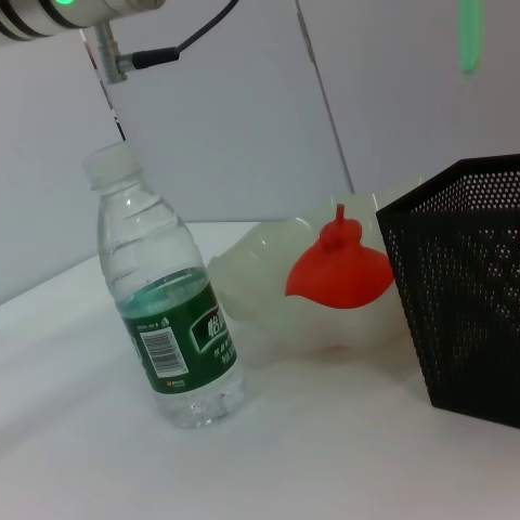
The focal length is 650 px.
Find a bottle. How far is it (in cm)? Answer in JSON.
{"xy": [165, 314], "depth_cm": 38.4}
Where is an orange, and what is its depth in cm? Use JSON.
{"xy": [339, 265], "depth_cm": 42.9}
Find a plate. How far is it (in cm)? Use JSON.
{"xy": [261, 282], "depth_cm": 52.2}
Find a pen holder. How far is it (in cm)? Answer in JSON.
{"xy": [467, 294], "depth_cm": 29.2}
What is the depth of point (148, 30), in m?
0.821
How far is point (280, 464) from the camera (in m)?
0.350
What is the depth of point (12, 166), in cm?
91.3
